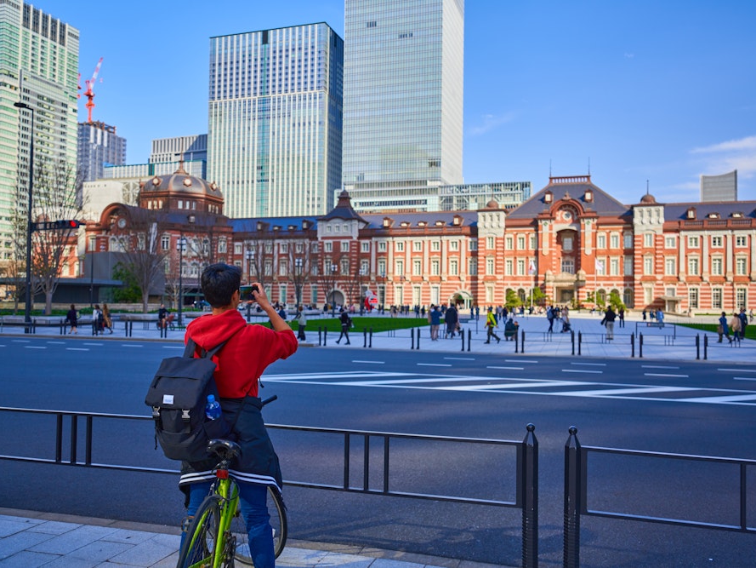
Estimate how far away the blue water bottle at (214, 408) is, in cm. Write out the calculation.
Edge pixels: (209, 394), (215, 419)
Actual span: about 14.3 cm
Span in the image = sqrt((215 - 209)^2 + (419 - 394)^2) = 26 px
Focal length: about 610 px
Distance from the camera = focal length * actual span / span in the image = 610 * 14.3 / 26 = 335.5 cm
